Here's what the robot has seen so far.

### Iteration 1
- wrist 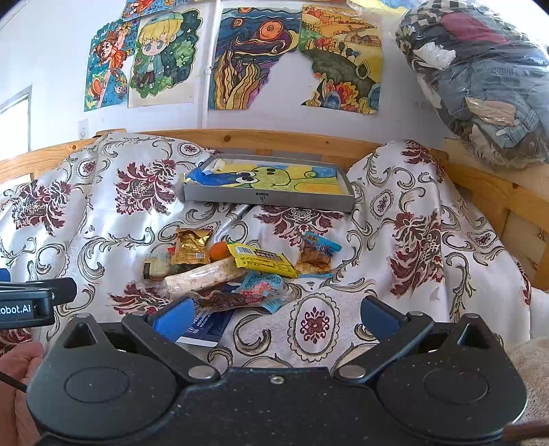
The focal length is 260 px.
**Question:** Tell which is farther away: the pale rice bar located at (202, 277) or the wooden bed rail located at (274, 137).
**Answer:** The wooden bed rail, it's more distant.

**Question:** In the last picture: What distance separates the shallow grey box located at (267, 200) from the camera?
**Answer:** It's 50.6 cm away.


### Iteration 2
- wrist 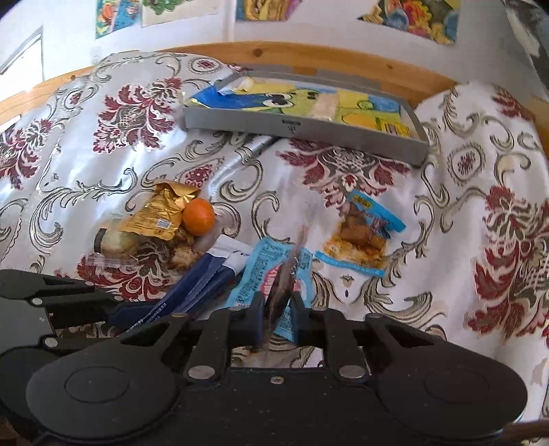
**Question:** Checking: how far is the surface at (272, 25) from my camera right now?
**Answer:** Close to 46.1 cm.


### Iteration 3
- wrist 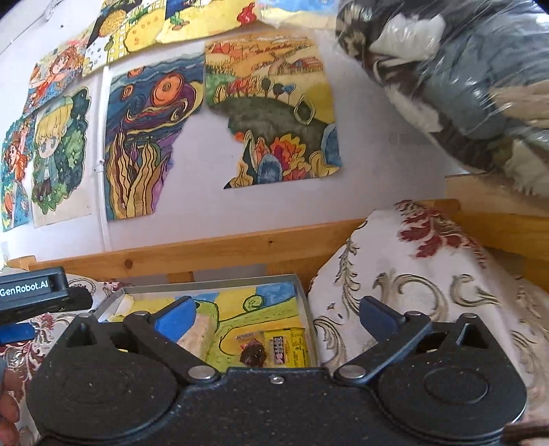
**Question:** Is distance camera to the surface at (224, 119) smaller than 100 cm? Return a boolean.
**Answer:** True

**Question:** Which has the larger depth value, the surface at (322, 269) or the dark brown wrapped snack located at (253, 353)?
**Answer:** Farther: the surface at (322, 269)

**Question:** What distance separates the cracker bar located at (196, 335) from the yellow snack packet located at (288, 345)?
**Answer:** roughly 11.8 cm

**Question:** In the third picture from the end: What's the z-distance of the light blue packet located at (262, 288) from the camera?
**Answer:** Its depth is about 33.9 cm.

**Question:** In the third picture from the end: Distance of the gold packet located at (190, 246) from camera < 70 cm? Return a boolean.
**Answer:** True

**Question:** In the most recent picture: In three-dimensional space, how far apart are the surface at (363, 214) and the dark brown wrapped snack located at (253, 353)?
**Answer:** It's about 37.3 cm.

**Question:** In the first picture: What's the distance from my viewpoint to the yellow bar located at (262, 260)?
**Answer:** Approximately 37.3 cm.

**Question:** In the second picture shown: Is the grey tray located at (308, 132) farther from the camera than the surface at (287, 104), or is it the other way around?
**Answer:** My answer is the surface at (287, 104).

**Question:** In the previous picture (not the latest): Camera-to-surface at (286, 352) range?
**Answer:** About 15.4 cm from the camera.

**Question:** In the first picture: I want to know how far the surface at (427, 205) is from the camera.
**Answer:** Roughly 39.4 cm.

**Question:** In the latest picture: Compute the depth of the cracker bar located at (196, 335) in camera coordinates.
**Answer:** Roughly 29.9 cm from the viewpoint.

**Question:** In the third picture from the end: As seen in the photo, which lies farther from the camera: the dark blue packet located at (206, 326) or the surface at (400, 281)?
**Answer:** the surface at (400, 281)

